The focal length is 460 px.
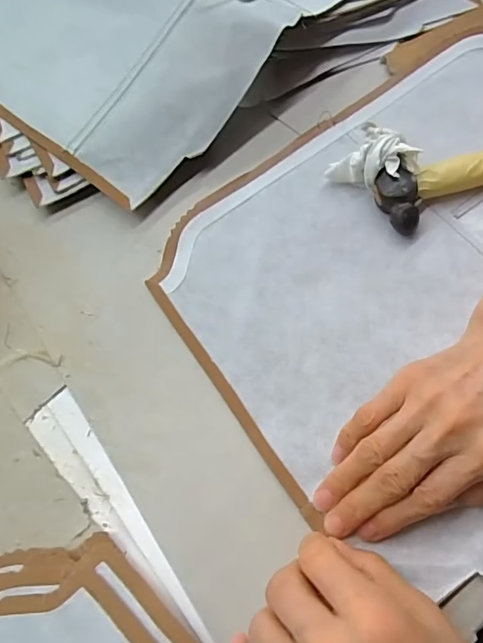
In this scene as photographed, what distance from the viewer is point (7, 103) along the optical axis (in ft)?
1.438

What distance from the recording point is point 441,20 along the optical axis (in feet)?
1.313

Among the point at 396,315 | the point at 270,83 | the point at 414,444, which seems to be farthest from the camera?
the point at 270,83

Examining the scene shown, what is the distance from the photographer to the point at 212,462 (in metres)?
0.296

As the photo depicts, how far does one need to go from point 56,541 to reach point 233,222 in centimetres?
24.1

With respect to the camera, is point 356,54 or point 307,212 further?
point 356,54

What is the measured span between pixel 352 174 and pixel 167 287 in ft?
0.527

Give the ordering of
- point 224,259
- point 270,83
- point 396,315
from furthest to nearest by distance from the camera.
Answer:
point 270,83, point 224,259, point 396,315

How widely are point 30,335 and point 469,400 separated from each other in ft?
0.984

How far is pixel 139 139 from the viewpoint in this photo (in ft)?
1.264

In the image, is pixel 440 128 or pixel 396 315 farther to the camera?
pixel 440 128

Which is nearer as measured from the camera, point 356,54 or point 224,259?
point 224,259

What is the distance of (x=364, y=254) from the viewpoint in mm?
328

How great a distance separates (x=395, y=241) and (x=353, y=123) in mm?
116

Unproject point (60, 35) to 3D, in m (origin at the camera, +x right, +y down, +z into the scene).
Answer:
(-0.156, -0.259, 0.459)

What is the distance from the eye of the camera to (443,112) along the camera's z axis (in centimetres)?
36.3

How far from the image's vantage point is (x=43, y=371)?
13.68 inches

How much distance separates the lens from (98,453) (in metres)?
0.314

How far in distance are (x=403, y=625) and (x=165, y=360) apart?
0.213 m

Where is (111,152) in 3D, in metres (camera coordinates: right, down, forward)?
(-0.097, -0.133, 0.391)

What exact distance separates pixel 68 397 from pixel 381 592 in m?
0.235

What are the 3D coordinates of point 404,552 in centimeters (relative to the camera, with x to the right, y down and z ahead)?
(9.3, 13.0, 24.4)

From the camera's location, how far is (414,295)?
30.4 cm
